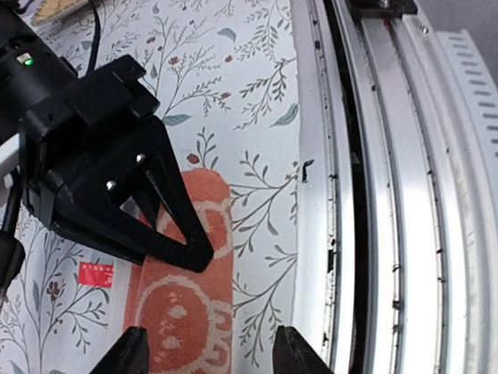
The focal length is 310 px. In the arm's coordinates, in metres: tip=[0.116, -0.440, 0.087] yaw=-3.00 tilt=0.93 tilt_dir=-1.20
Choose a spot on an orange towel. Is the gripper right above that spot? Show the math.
Orange towel: at (181, 306)
Where the gripper would land: (253, 333)
Error right in the picture ≈ -0.024 m
Error up in the picture ≈ 0.015 m
Picture right, in the arm's axes = (cos(yaw), sin(yaw)) = (cos(-3.00), sin(-3.00)) = (-0.990, -0.141)
Picture up, in the arm's axes = (-sin(yaw), cos(yaw)) = (0.141, -0.990)
Move = error right * picture right + error up * picture up = -0.024 * (-0.990, -0.141) + 0.015 * (0.141, -0.990) = (0.026, -0.011) m
New position = tip + move = (0.116, -0.440) + (0.026, -0.011) = (0.142, -0.451) m
Length of the move = sqrt(0.026^2 + (-0.011)^2) = 0.028 m
Lined up (within 0.02 m)? 0.028 >= 0.02, so no
